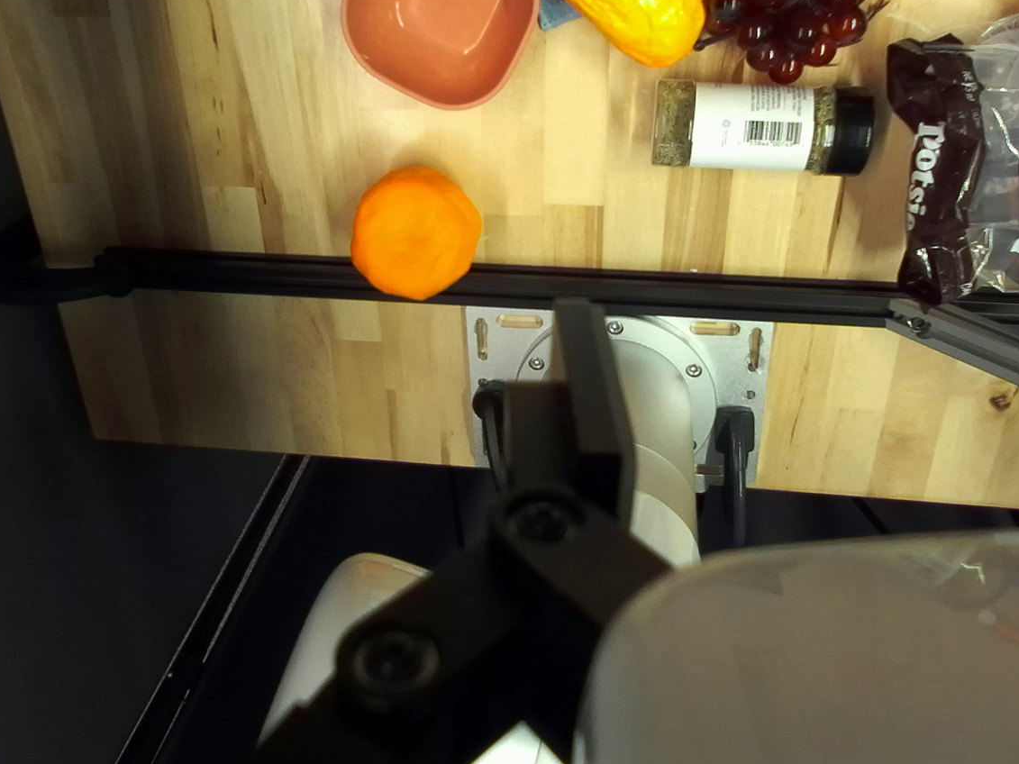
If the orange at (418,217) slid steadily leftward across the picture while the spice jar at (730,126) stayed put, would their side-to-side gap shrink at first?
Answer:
No.
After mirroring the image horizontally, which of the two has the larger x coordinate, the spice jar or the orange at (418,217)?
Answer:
The orange.
